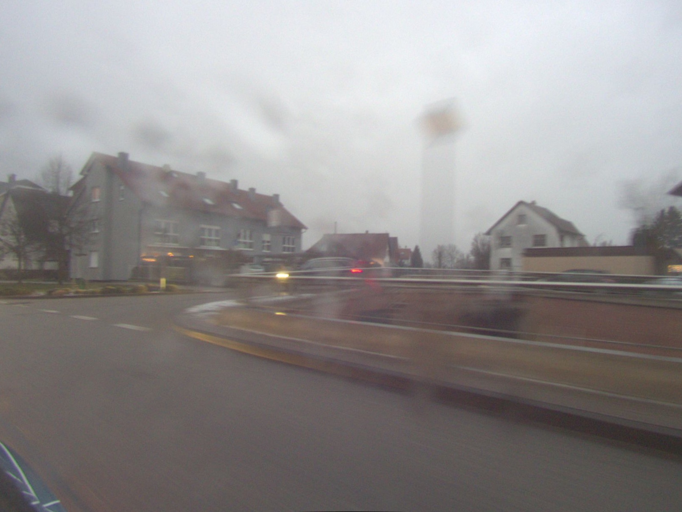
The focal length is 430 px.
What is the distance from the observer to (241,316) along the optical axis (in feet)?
27.9

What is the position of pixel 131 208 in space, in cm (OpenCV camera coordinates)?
(-1760, -389, 3627)

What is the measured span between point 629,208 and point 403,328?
9452 mm

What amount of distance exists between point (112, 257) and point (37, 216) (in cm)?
1058

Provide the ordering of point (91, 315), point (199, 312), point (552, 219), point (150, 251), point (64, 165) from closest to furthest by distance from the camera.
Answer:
point (199, 312) → point (91, 315) → point (64, 165) → point (150, 251) → point (552, 219)

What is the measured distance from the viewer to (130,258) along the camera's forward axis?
35996 millimetres

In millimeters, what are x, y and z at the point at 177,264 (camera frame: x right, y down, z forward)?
(-11691, 619, 30945)

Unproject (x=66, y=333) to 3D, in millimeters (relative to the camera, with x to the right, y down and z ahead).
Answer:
(-5592, 1523, 8850)

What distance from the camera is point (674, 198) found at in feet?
49.2

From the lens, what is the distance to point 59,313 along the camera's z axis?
12.6m

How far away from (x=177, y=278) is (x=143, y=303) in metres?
15.3

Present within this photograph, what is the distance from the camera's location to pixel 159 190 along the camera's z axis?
38.4 metres

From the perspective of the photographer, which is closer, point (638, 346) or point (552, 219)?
point (638, 346)

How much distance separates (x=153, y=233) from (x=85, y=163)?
9.55 meters

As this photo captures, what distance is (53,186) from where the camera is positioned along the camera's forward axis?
1132 inches

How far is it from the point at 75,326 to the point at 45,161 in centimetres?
2469

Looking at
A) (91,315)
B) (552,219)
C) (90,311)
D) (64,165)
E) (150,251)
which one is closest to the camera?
(91,315)

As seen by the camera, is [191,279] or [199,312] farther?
[191,279]

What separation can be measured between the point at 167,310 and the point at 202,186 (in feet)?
114

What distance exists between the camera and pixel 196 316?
399 inches

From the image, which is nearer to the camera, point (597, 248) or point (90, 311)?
point (90, 311)

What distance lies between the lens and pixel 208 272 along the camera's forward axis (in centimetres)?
2870

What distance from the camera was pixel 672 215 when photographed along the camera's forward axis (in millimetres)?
14554
